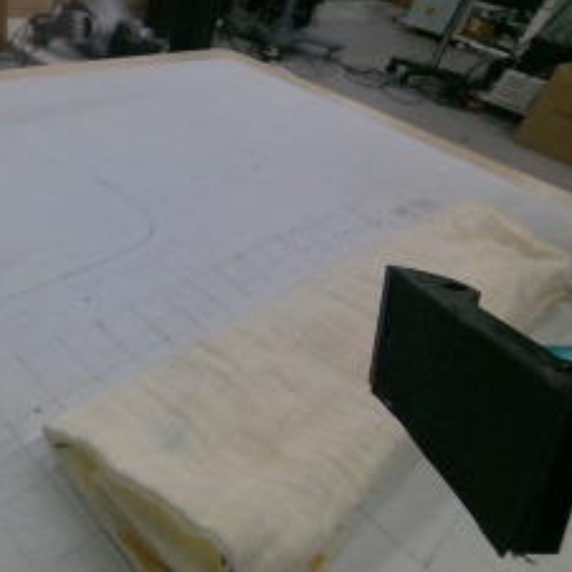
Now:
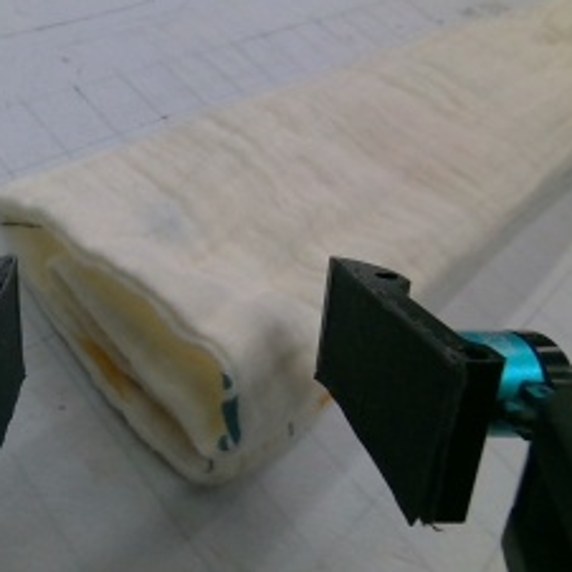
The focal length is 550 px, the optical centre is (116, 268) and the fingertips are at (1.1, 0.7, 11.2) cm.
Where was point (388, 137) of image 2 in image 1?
[336, 346]
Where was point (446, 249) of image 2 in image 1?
[390, 434]
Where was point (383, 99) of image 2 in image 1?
[329, 315]
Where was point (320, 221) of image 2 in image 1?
[289, 422]
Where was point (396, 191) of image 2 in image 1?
[346, 390]
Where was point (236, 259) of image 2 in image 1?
[229, 459]
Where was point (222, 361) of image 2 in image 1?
[219, 546]
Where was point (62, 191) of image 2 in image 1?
[97, 421]
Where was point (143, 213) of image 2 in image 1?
[156, 432]
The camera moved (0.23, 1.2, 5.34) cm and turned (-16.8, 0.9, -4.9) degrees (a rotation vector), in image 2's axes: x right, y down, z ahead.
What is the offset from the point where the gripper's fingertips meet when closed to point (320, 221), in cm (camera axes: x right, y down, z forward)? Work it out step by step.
Match in image 1: (289, 422)
Lens distortion: small
Without the rotation = (289, 422) rotated by (16.8, -0.9, 4.9) degrees = (266, 270)
Disparity in x = 266 - 320 = -54 px
Pixels from centre = 266 - 116 = 150 px
Depth = (focal length * move right - pixels from centre * move ahead) / disparity = (550 * 0.23 - 150 * 5.34) / (-54) = (126.5 - 801) / (-54) = -674.5 / (-54) = 12.5 cm
Right of the camera = (x - centre x) * depth / focal length = (320 - 116) * 12.5 / 550 = 4.6 cm
Down from the camera = (y - centre y) * depth / focal length = (221 - 268) * 12.5 / 550 = -1.1 cm
Offset = (right, down, depth) - fingertips = (4.6, -1.1, 12.5) - (1.1, 0.7, 11.2) = (3.5, -1.8, 1.3) cm
Would the fingertips close on that exact spot? no
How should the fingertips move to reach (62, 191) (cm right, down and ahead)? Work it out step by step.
Match in image 1: (97, 421)
Lens distortion: small
Without the rotation = (97, 421) rotated by (16.8, -0.9, 4.9) degrees = (83, 254)
Disparity in y = 254 - 191 = 63 px
Pixels from centre = 254 - 268 = -14 px
Depth = (focal length * move down - pixels from centre * move ahead) / disparity = (550 * 1.2 - (-14) * 5.34) / 63 = (660 - (-74.76)) / 63 = 734.76 / 63 = 11.7 cm
Right of the camera = (x - centre x) * depth / focal length = (62 - 116) * 11.7 / 550 = -1.1 cm
Down from the camera = (y - centre y) * depth / focal length = (191 - 268) * 11.7 / 550 = -1.6 cm
Offset = (right, down, depth) - fingertips = (-1.1, -1.6, 11.7) - (1.1, 0.7, 11.2) = (-2.2, -2.3, 0.5) cm
Would the fingertips close on that exact spot? no
